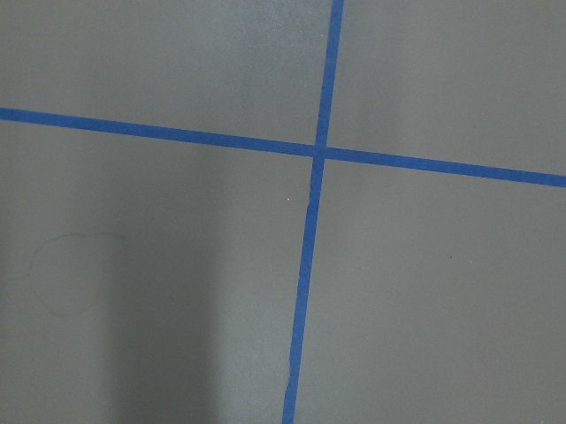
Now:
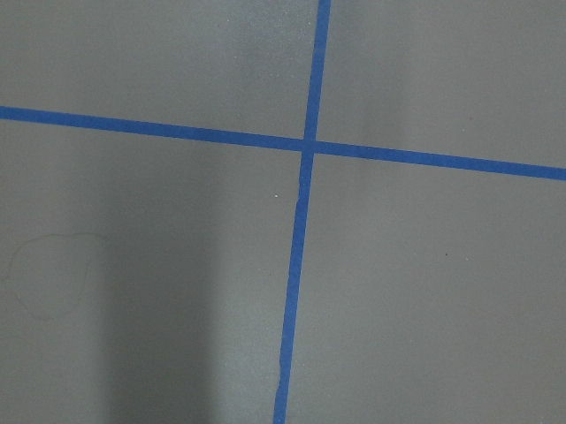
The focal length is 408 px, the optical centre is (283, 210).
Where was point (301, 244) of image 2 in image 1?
[311, 246]
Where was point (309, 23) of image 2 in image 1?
[322, 35]
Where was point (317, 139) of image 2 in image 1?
[328, 145]
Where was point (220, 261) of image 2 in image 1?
[233, 261]
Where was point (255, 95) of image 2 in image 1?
[269, 103]
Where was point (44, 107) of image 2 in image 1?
[67, 111]
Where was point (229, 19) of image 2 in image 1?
[245, 31]
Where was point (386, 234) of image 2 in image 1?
[393, 237]
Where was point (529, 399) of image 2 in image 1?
[530, 399]
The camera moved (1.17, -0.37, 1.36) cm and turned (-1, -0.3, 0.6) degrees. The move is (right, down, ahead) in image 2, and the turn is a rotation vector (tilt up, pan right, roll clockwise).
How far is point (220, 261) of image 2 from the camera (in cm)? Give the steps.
Same point in image 1: (233, 261)
Lens distortion: small
Without the rotation = (233, 261) rotated by (1, 0.3, -0.6) degrees = (236, 254)
Disparity in x = 236 - 220 = 16 px
Pixels from centre = 236 - 283 = -47 px
Depth = (focal length * move right - pixels from centre * move ahead) / disparity = (408 * 1.17 - (-47) * 1.36) / 16 = (477.36 - (-63.92)) / 16 = 541.28 / 16 = 33.8 cm
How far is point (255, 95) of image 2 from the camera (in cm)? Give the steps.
Same point in image 1: (269, 103)
Lens distortion: small
Without the rotation = (269, 103) rotated by (1, 0.3, -0.6) degrees = (270, 96)
Disparity in x = 270 - 255 = 15 px
Pixels from centre = 270 - 283 = -13 px
Depth = (focal length * move right - pixels from centre * move ahead) / disparity = (408 * 1.17 - (-13) * 1.36) / 15 = (477.36 - (-17.68)) / 15 = 495.04 / 15 = 33.0 cm
